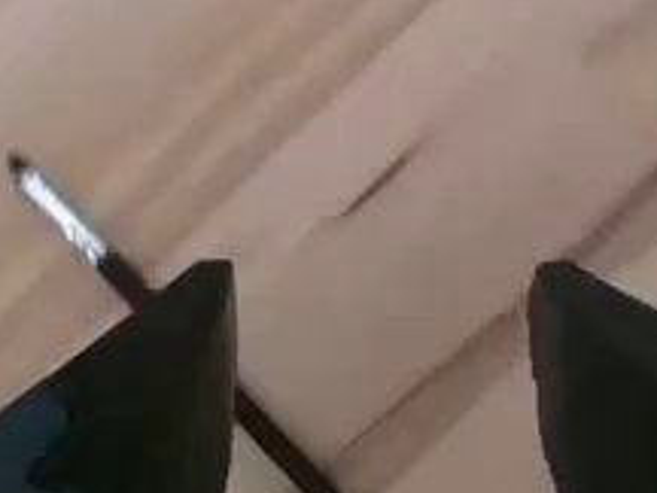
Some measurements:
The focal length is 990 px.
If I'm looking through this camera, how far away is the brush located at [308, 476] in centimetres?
20.4 centimetres
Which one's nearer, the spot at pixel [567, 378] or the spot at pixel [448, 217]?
The spot at pixel [567, 378]
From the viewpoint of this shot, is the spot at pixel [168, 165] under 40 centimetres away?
Yes
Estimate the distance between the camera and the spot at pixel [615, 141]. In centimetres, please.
20.3 centimetres
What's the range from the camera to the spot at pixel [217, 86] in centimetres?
22.6 centimetres
